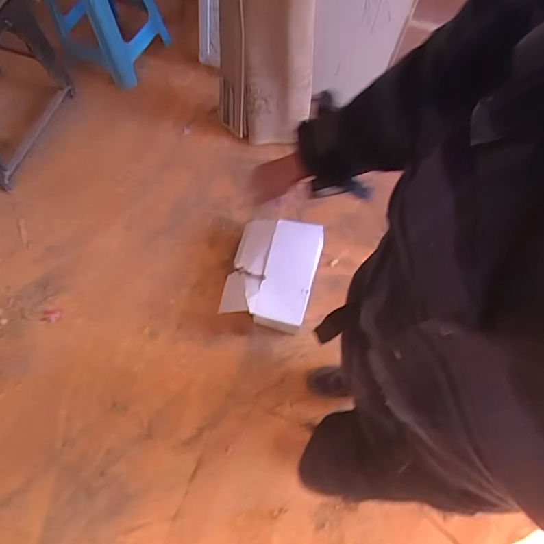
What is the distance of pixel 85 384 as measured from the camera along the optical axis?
1430 millimetres

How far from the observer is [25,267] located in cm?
160.9

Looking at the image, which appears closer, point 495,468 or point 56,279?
point 495,468

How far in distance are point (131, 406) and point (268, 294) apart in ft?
1.886

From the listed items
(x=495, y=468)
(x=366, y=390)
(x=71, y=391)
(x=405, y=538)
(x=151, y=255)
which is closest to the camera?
(x=495, y=468)

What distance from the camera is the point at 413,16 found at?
1669 mm

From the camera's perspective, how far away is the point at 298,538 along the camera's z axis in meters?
1.283

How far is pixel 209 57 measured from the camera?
189.0cm

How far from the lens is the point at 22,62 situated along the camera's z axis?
179.8cm

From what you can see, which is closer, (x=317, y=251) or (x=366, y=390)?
(x=366, y=390)

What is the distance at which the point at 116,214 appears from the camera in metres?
1.686

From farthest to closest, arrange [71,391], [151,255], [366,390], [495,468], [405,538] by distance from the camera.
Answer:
[151,255]
[71,391]
[405,538]
[366,390]
[495,468]

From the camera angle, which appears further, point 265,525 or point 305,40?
point 305,40

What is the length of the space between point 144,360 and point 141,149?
0.850 meters

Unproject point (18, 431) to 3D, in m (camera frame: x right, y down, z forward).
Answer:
(-0.799, 0.503, 1.375)

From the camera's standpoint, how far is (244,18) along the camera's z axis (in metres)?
1.466

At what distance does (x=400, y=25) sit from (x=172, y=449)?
173.0 cm

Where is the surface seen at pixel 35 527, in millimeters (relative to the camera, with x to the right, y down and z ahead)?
(-695, 753, 1282)

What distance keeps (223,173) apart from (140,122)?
0.396 metres

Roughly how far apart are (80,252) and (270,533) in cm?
114.7

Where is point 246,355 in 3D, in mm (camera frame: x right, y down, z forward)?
(-87, 283, 1479)

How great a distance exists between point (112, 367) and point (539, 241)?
1440mm

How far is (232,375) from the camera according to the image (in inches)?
57.47
